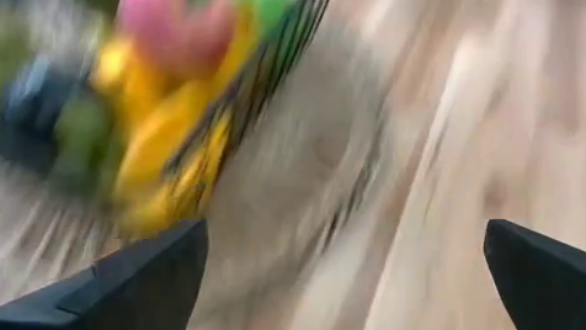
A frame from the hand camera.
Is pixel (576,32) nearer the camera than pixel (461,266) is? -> no
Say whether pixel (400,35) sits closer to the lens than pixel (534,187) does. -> no
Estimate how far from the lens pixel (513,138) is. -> 355 mm
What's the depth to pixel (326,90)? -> 368 mm
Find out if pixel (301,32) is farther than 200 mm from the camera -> yes
